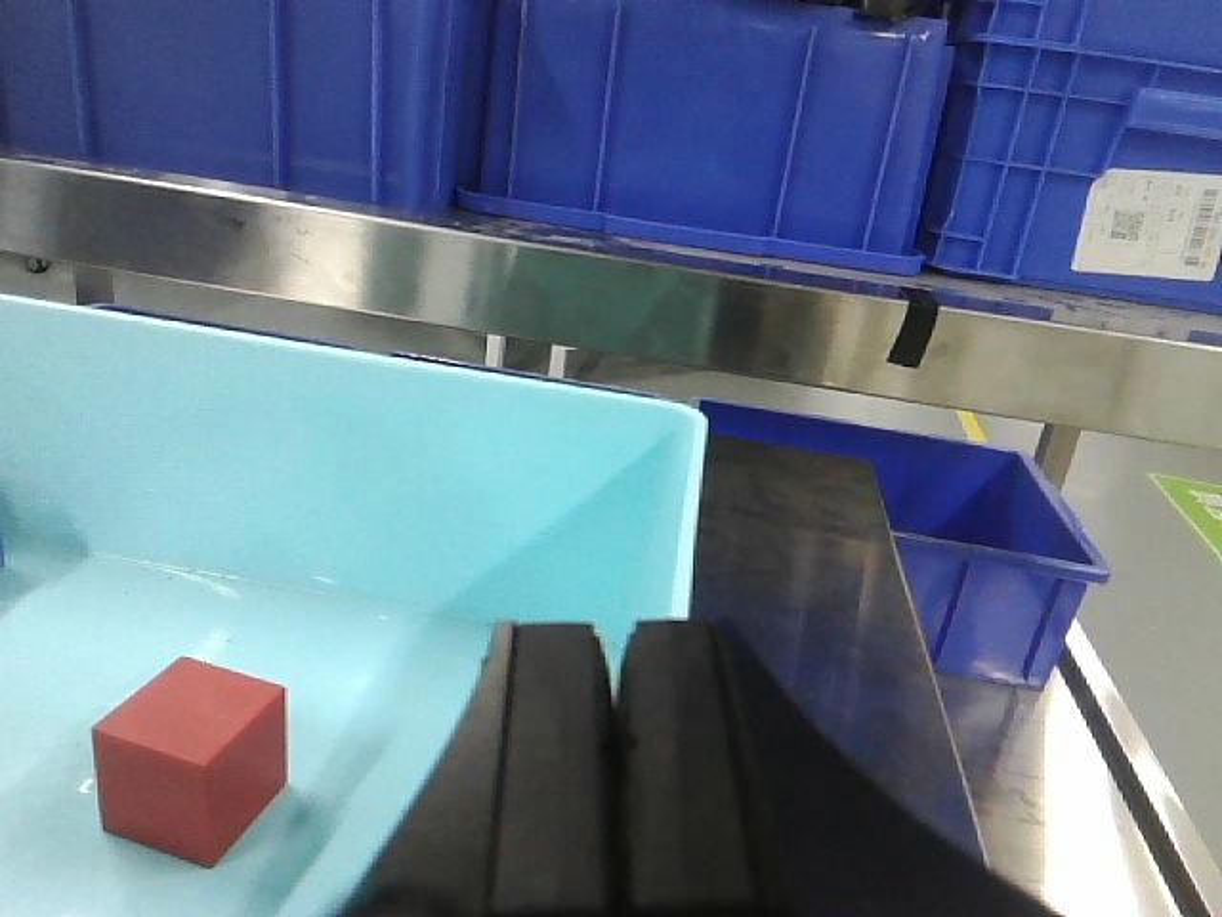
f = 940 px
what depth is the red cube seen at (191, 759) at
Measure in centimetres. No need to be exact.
23
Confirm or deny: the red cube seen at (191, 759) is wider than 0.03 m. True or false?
True
